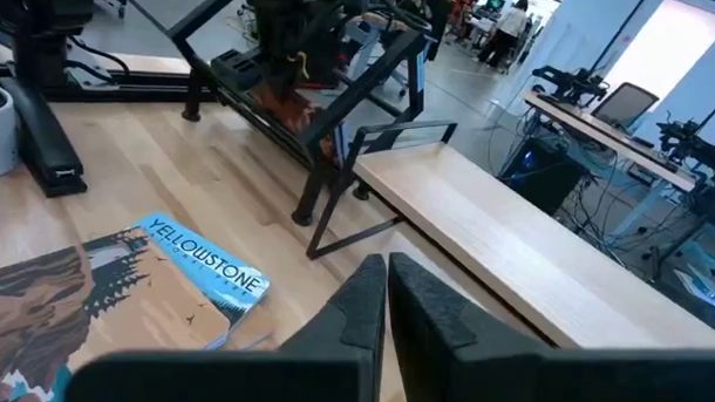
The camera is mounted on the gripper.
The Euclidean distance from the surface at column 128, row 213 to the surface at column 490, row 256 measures 37.9 cm.
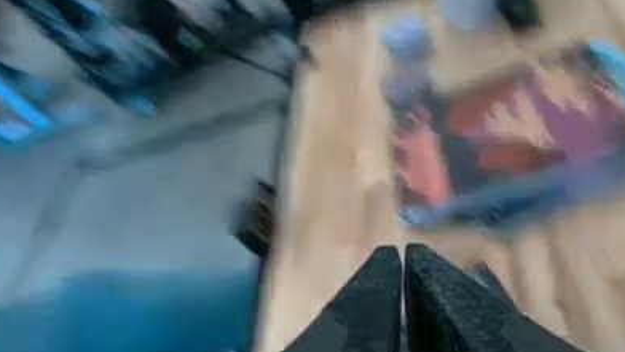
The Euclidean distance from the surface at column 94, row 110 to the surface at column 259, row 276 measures 273.4 cm.
